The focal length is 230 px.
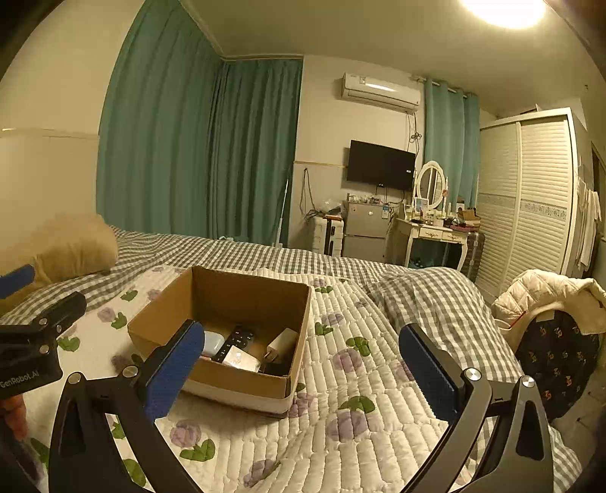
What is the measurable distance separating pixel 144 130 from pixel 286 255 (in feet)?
4.37

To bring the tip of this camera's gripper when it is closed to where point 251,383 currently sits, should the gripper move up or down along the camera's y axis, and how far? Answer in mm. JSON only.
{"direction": "down", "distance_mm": 102}

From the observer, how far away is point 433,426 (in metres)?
0.14

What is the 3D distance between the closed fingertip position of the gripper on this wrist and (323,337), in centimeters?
27.9

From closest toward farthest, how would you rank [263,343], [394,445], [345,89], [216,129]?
[394,445], [263,343], [345,89], [216,129]

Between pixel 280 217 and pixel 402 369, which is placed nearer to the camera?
pixel 402 369

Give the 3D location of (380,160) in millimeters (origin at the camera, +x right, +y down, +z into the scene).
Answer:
(806, -976, 2199)

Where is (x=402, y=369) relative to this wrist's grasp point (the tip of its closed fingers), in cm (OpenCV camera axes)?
(11.8, 10.1, 10.7)

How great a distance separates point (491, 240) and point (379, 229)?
1.33m

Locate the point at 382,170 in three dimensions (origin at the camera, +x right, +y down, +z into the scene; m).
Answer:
(0.829, -0.873, 2.232)

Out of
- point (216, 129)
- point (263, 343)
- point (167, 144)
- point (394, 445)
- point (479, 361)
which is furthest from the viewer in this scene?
point (216, 129)

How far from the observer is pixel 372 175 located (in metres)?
2.25

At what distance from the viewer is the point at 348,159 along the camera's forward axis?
2263mm

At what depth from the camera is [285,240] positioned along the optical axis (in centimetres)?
250.4

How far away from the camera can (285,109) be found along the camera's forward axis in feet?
7.09

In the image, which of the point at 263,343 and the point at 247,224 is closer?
the point at 263,343

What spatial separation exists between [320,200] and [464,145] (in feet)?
6.36

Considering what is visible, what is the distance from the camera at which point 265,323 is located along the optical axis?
1.350 feet

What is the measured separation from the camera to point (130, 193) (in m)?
1.14

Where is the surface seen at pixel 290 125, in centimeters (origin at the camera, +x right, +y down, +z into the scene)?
(-13.5, -136.6, 221.3)

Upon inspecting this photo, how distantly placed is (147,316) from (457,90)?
3448mm

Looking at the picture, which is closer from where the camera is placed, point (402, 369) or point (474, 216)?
point (402, 369)

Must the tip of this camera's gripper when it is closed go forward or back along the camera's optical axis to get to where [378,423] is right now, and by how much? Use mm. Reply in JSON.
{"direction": "forward", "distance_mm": 39}

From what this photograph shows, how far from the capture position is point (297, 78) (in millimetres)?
2060

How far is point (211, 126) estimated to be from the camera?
2119 mm

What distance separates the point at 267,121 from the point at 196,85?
0.89 m

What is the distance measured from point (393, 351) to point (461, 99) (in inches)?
125.05
